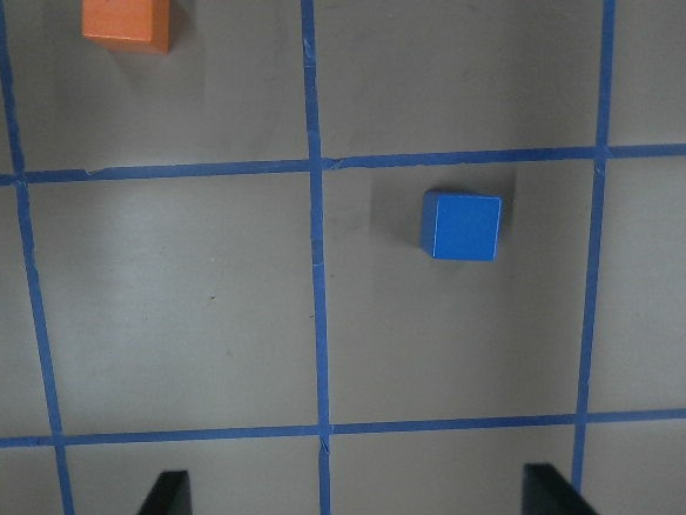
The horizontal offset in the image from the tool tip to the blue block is 3.9 inches right.
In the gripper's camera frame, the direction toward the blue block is up.
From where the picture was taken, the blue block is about 16.3 inches away.
